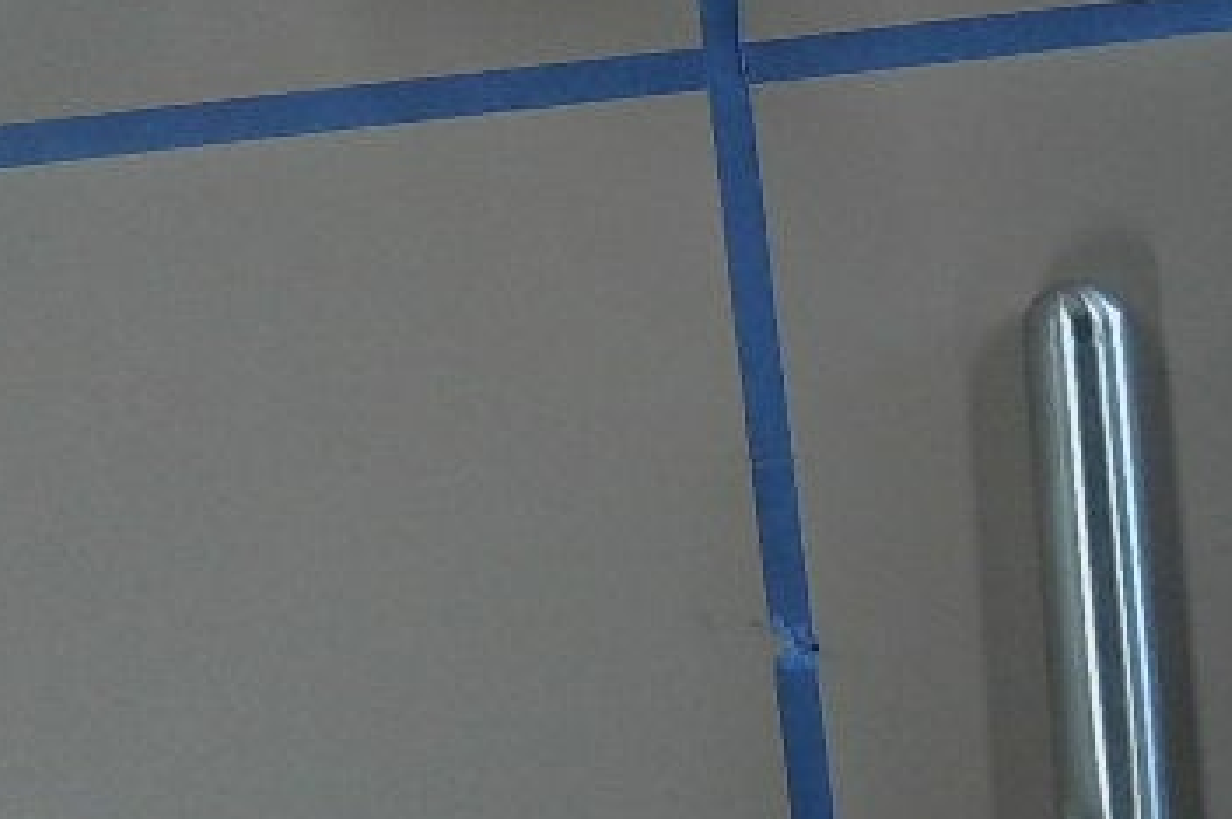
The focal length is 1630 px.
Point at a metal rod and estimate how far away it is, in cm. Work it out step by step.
Position in the image: (1079, 327)
Endpoints: (1054, 657), (1155, 650)
Span in pixels = sqrt((1155 - 1054)^2 + (657 - 650)^2) = 101 px
Real span: about 2.3 cm
Distance from the camera = focal length * real span / span in pixels = 1630 * 2.3 / 101 = 37.1 cm
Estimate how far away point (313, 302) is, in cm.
37.4
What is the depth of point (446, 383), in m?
0.38
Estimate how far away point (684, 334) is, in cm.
37.7
